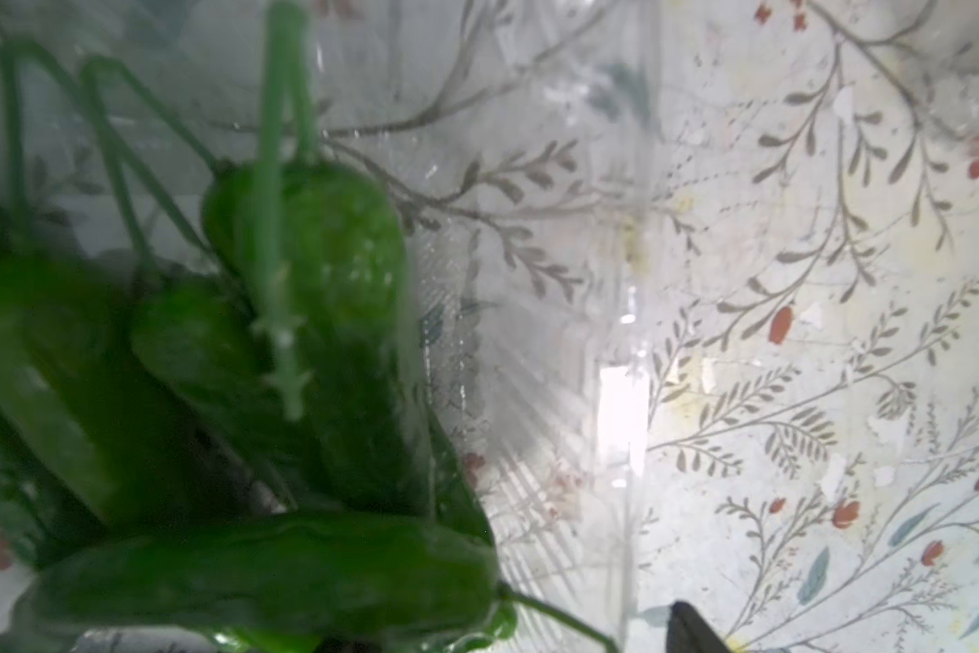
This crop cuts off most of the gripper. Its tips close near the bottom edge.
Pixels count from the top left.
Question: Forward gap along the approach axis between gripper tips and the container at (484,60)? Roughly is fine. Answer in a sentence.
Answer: The along-axis distance from the fingertips to the container at (484,60) works out to 0.05 meters.

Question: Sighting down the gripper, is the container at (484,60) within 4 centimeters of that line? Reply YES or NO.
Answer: NO

